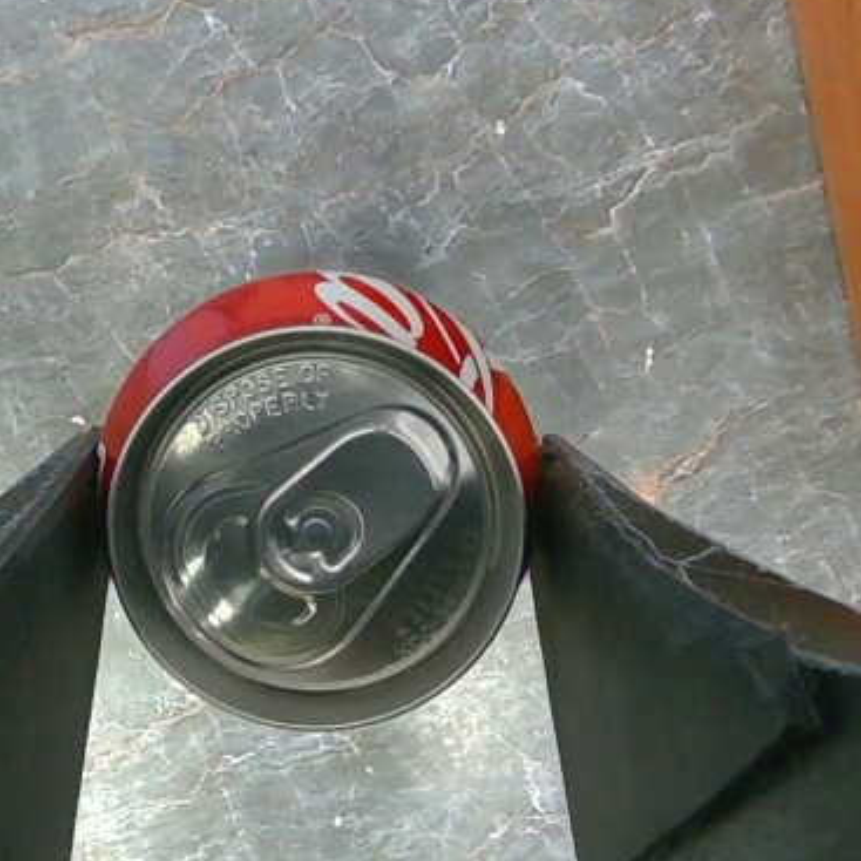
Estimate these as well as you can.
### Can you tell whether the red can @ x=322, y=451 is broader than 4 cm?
yes

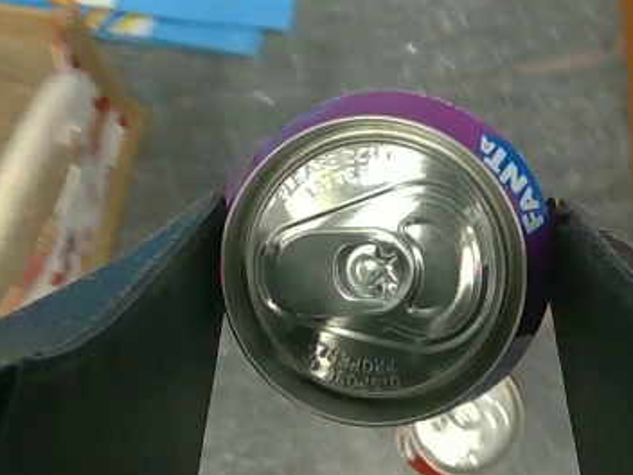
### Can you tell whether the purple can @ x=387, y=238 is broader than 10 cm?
no

